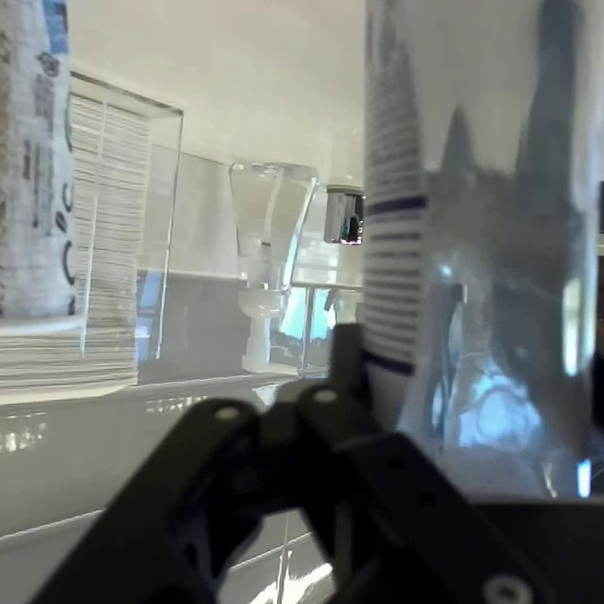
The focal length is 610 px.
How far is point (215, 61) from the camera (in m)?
0.282
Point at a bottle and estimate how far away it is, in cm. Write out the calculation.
Location: (485, 70)
Edge pixels: (363, 246), (597, 250)
Span in pixels = √((597 − 363)² + (250 − 246)²) = 234 px
Real span ≈ 5.2 cm
Distance = focal length × real span / span in pixels = 610 × 5.2 / 234 = 13.6 cm
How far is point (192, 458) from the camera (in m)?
0.103
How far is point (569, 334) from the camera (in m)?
0.134
